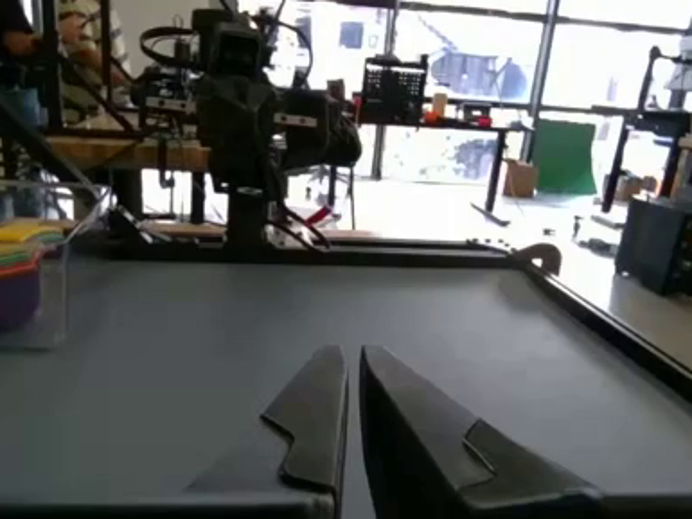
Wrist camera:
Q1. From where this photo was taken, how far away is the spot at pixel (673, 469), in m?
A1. 0.403m.

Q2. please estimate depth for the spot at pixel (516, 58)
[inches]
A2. 184.7in.

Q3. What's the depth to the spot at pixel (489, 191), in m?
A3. 4.752m.

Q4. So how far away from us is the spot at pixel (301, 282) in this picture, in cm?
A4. 69.3cm.

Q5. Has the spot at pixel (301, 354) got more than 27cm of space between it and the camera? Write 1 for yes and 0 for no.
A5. 1

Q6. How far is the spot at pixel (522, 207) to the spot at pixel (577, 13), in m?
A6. 1.522m.

